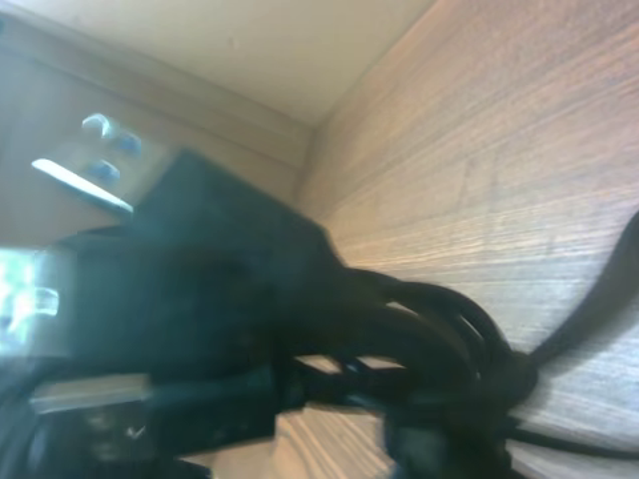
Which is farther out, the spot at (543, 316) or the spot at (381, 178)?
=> The spot at (381, 178)
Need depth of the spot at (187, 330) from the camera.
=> 8.5 cm
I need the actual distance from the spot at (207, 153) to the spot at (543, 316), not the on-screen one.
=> 81.1 cm
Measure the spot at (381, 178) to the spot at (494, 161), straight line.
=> 20.9 cm
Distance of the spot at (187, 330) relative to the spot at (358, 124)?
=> 66.8 cm
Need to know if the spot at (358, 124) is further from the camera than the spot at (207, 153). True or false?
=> False
